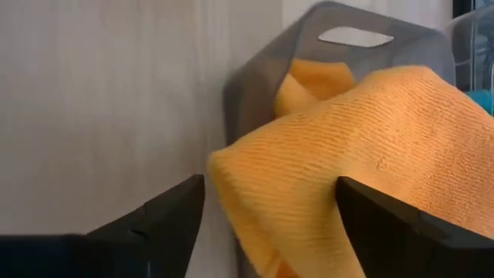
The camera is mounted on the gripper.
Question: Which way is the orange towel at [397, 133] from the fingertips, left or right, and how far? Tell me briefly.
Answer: I'd say 2.4 inches right.

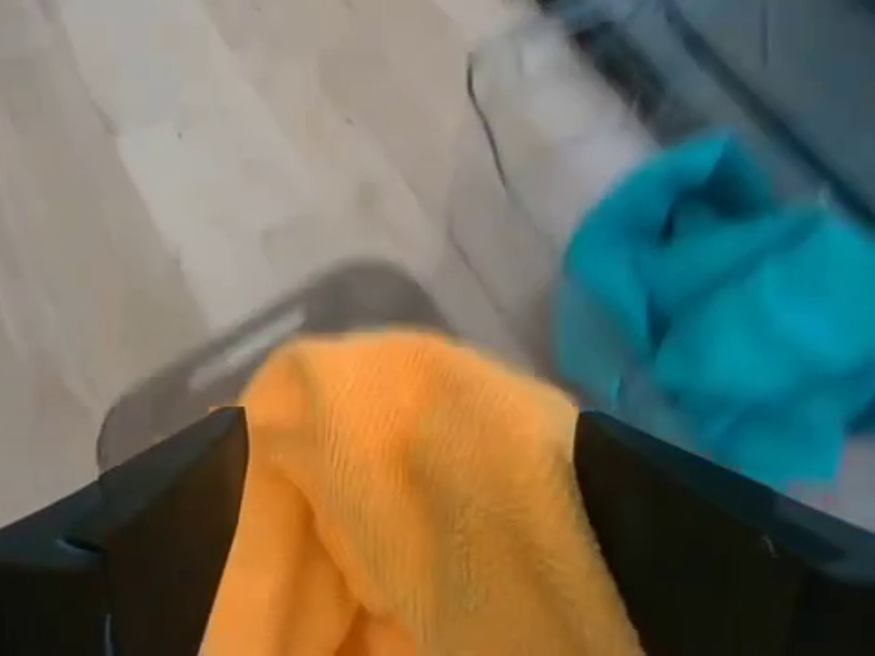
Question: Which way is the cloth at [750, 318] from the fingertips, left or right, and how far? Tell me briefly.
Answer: I'd say 6.1 inches right.

